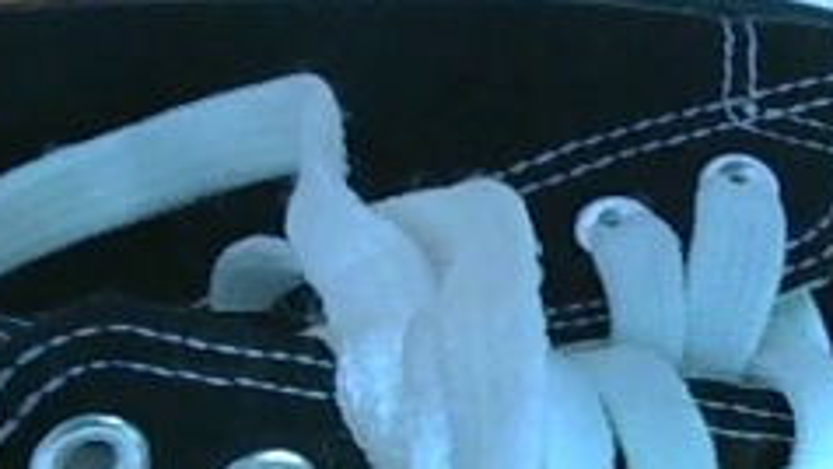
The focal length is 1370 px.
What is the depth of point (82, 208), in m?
0.14
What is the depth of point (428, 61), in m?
0.16
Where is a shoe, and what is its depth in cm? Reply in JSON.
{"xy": [726, 278], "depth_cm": 15.4}
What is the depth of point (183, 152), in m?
0.14
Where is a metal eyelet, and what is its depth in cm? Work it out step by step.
Position in the image: (89, 463)
Endpoints: (29, 465), (148, 465)
Size in pixels = 148 - 29 = 119 px
Physical size ≈ 1.0 cm
Depth = focal length × physical size / size in pixels = 1370 × 1.0 / 119 = 11.5 cm
